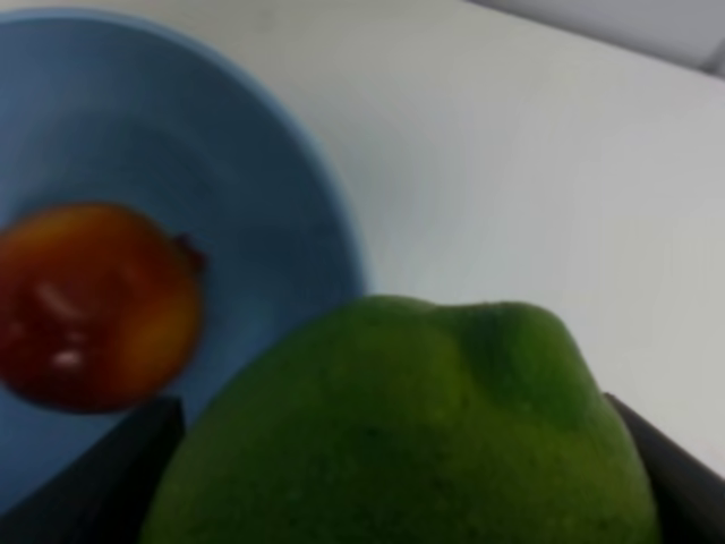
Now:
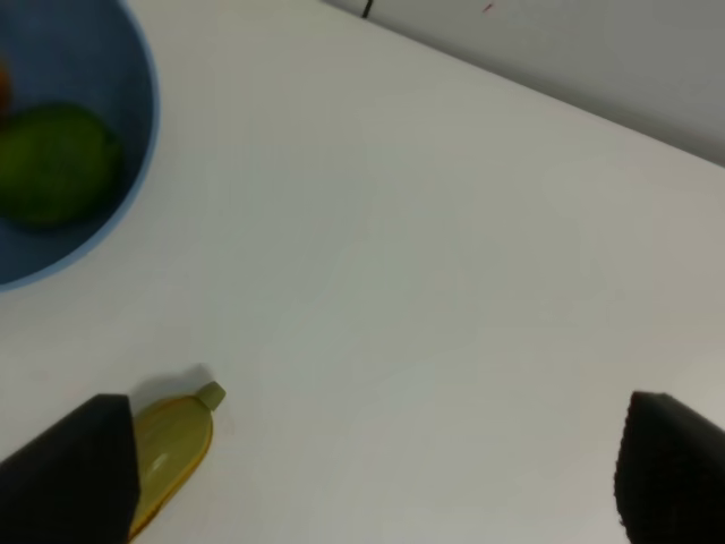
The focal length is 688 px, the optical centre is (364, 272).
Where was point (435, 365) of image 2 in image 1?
out of view
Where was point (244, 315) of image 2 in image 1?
out of view
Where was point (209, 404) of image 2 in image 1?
out of view
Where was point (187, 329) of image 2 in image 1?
out of view
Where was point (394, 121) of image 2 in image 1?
out of view
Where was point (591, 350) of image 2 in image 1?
out of view
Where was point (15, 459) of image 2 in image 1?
on the gripper
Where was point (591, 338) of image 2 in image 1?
out of view
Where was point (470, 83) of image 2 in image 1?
out of view
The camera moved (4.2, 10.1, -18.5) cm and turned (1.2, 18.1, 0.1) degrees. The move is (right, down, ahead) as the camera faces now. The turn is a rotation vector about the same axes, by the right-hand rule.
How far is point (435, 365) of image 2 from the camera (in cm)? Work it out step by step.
Match in image 1: out of view, so can't triangulate
Estimated depth ≈ 46.8 cm
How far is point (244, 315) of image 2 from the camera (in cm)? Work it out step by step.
Match in image 1: out of view, so can't triangulate
Estimated depth ≈ 44.9 cm
